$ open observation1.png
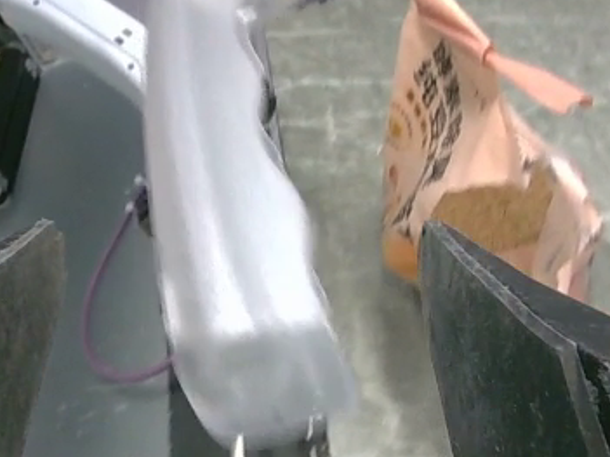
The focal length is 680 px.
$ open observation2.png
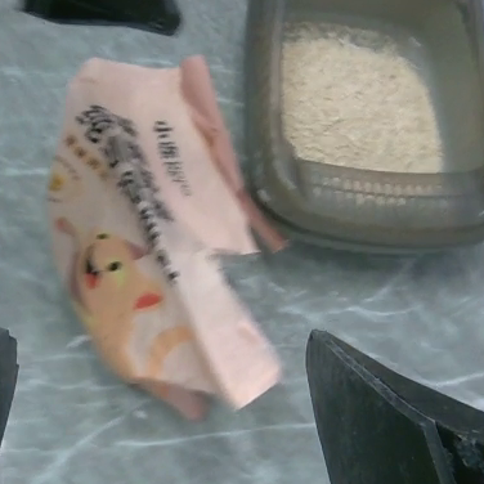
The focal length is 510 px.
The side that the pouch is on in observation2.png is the left.
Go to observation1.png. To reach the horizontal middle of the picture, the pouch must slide left.
